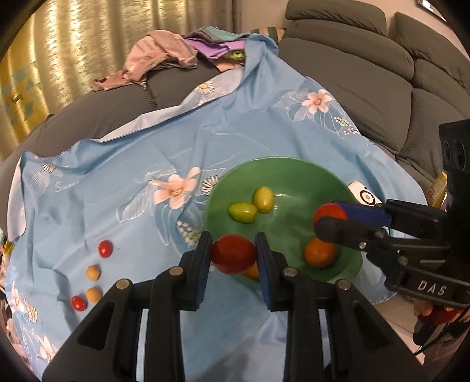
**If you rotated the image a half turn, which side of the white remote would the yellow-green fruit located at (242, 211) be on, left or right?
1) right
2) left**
1

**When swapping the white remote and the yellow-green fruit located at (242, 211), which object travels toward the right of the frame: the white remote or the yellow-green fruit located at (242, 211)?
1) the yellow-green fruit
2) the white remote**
1

